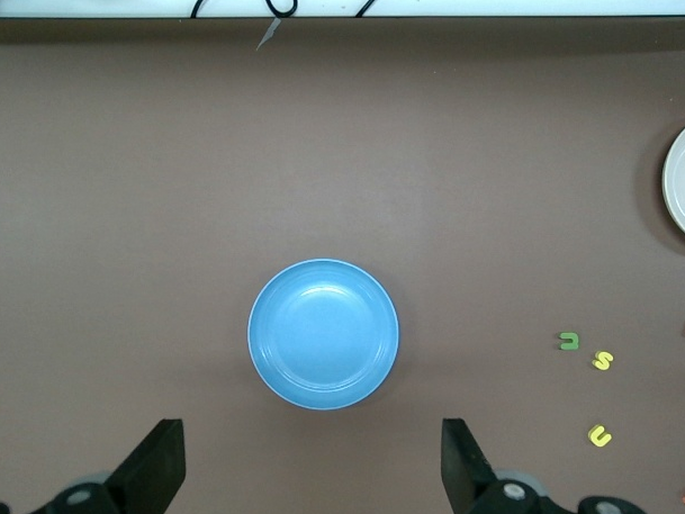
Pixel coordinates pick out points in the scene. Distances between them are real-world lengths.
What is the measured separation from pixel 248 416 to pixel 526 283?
42.1cm

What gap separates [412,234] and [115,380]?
453 mm

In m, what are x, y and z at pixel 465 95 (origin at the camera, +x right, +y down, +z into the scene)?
(0.169, -0.223, 0.600)

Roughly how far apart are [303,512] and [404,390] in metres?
0.215

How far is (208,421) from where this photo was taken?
0.589m

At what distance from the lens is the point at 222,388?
1.937 ft

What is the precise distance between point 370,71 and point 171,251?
1.211ft

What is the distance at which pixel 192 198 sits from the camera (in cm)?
59.9

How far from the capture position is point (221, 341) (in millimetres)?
593

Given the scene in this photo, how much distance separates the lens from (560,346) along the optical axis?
0.588 meters

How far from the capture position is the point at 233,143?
0.601 metres

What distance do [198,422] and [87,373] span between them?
0.168 meters

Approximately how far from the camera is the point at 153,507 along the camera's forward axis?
0.408 feet

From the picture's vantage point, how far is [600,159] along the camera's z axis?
1.952 feet

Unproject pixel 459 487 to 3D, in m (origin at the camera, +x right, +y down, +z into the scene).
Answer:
(0.034, 0.068, 0.126)

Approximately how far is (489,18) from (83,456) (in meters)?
0.822

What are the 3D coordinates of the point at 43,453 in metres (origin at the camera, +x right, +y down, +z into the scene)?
(-0.410, 0.270, 0.589)

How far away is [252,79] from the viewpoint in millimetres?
603
